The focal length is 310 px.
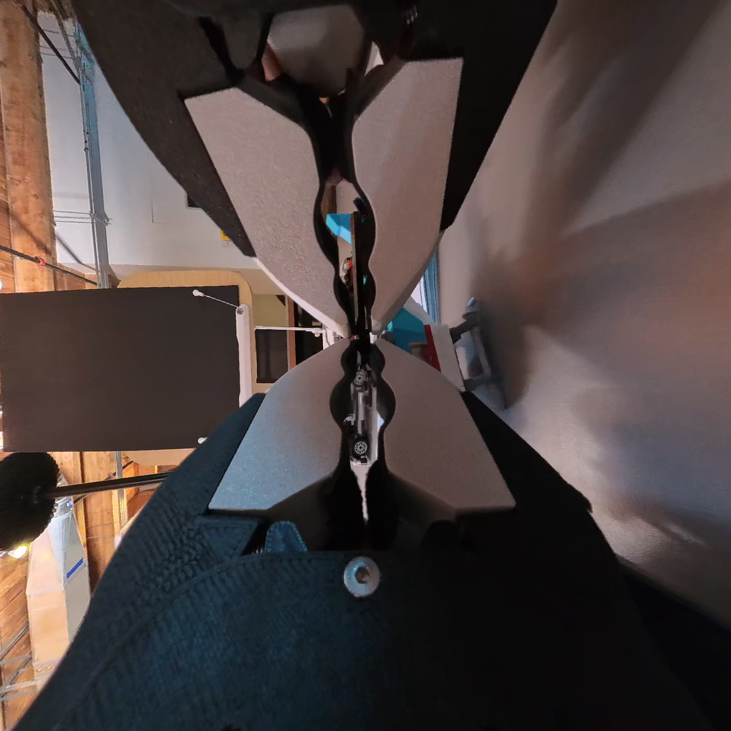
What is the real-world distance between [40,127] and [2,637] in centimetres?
513.5

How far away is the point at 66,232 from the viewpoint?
12.155 feet

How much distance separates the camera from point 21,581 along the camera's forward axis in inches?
123.11

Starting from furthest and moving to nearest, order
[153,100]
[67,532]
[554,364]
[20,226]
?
1. [20,226]
2. [67,532]
3. [554,364]
4. [153,100]

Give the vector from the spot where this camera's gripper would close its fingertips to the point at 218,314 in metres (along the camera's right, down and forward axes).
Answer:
(-0.257, -0.079, 0.393)

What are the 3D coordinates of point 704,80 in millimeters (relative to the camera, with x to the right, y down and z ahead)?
(77, -65, 70)

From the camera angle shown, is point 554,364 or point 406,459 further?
point 554,364

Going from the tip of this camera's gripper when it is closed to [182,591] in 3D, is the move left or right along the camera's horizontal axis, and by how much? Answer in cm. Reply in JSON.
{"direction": "left", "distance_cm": 2.8}

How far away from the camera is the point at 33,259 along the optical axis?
284.9cm

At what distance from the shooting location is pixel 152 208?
4.117m

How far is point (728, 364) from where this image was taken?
0.068 m

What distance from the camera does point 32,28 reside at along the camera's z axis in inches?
130.37

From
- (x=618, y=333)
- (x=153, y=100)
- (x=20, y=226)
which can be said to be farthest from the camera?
(x=20, y=226)

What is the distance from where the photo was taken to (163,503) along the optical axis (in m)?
0.064

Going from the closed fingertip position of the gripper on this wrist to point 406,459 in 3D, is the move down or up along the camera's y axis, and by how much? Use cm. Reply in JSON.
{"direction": "down", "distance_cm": 3.2}

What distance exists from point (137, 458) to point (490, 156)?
669 millimetres

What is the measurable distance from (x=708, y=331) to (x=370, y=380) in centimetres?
10.4

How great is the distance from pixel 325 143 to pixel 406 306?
3.07 inches

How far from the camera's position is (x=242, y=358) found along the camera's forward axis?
0.532m

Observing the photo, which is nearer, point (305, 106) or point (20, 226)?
point (305, 106)

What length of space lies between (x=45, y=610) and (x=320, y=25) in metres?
4.223

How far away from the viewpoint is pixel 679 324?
2.97 inches

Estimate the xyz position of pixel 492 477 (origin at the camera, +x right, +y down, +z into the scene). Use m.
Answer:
(0.029, 0.025, 0.069)

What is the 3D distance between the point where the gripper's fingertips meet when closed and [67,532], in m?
3.902

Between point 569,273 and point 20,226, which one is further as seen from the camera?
point 20,226

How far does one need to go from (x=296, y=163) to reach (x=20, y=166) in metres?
5.210

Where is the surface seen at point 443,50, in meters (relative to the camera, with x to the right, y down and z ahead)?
(0.017, -0.069, 0.067)
